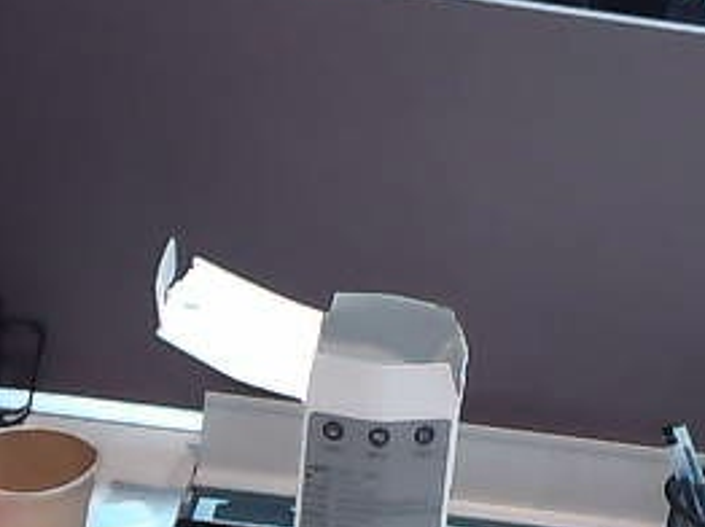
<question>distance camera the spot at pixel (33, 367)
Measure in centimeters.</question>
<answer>89.6 cm</answer>
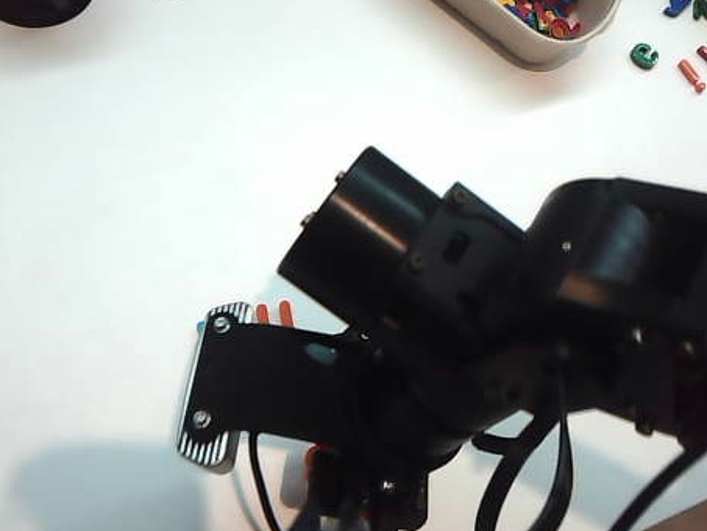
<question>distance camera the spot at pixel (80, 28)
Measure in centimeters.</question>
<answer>52.1 cm</answer>
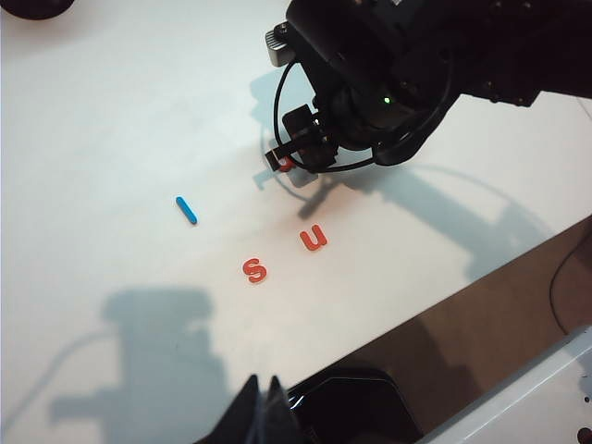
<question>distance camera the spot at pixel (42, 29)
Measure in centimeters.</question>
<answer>45.1 cm</answer>
